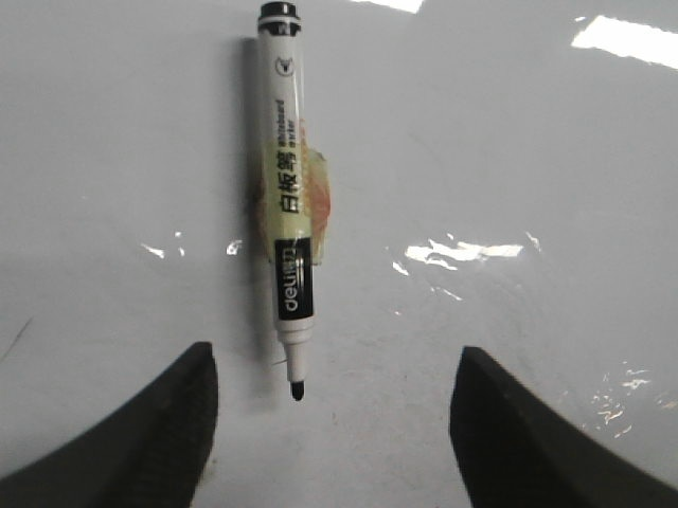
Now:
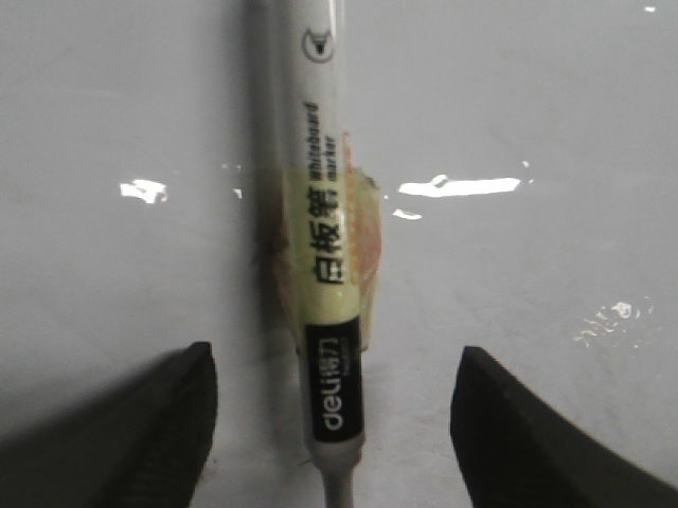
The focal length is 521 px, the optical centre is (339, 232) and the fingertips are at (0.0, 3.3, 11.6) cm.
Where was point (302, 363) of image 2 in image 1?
[272, 268]
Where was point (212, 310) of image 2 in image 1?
[215, 242]
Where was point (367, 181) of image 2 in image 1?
[318, 155]
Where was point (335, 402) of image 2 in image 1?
[292, 292]
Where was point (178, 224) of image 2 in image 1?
[195, 183]
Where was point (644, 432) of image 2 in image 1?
[556, 382]
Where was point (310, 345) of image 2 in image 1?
[277, 253]
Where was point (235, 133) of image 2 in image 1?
[235, 126]
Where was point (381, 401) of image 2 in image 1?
[335, 324]
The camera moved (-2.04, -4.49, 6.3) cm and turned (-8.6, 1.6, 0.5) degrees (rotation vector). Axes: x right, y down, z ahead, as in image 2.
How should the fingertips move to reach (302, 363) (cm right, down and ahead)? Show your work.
Match in image 1: (272, 268)
Lens distortion: small
Without the rotation = (272, 268) rotated by (8.6, -1.6, -0.5) degrees = (257, 190)
Shift in y = 190 - 363 = -173 px
Pixels from centre = 190 - 232 = -42 px
Depth = (focal length * move down - pixels from centre * move ahead) / shift = (521 * (-4.49) - (-42) * 6.3) / (-173) = (-2339.29 - (-264.6)) / (-173) = -2074.69 / (-173) = 12.0 cm
Right of the camera = (x - centre x) * depth / focal length = (302 - 339) * 12.0 / 521 = -0.9 cm
Down from the camera = (y - centre y) * depth / focal length = (363 - 232) * 12.0 / 521 = 3.0 cm
Offset = (right, down, depth) - fingertips = (-0.9, 3.0, 12.0) - (0.0, 3.3, 11.6) = (-0.9, -0.3, 0.4) cm
Between the fingers? yes
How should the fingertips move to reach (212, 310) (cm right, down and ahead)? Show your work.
Match in image 1: (215, 242)
Lens distortion: small
Without the rotation = (215, 242) rotated by (8.6, -1.6, -0.5) degrees = (198, 164)
Shift in y = 164 - 310 = -146 px
Pixels from centre = 164 - 232 = -68 px
Depth = (focal length * move down - pixels from centre * move ahead) / shift = (521 * (-4.49) - (-68) * 6.3) / (-146) = (-2339.29 - (-428.4)) / (-146) = -1910.89 / (-146) = 13.1 cm
Right of the camera = (x - centre x) * depth / focal length = (212 - 339) * 13.1 / 521 = -3.2 cm
Down from the camera = (y - centre y) * depth / focal length = (310 - 232) * 13.1 / 521 = 2.0 cm
Offset = (right, down, depth) - fingertips = (-3.2, 2.0, 13.1) - (0.0, 3.3, 11.6) = (-3.2, -1.3, 1.5) cm
Between the fingers? no
